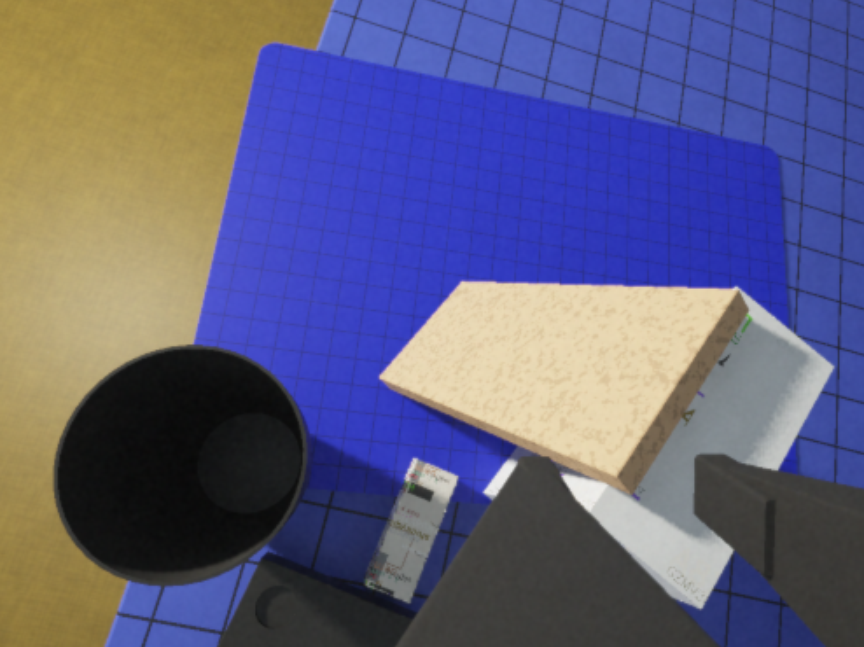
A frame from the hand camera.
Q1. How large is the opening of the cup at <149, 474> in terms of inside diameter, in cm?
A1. 8.5

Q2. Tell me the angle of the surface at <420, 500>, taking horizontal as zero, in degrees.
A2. 0

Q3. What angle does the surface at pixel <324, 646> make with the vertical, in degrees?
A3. 90

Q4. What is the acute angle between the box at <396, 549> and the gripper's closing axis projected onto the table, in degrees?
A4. 67

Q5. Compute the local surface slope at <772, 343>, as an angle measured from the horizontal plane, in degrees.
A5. 0

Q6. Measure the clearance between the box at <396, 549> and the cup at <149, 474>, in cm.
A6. 5.5

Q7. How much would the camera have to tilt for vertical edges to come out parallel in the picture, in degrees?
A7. 74

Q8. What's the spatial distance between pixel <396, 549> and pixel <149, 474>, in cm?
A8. 13.5

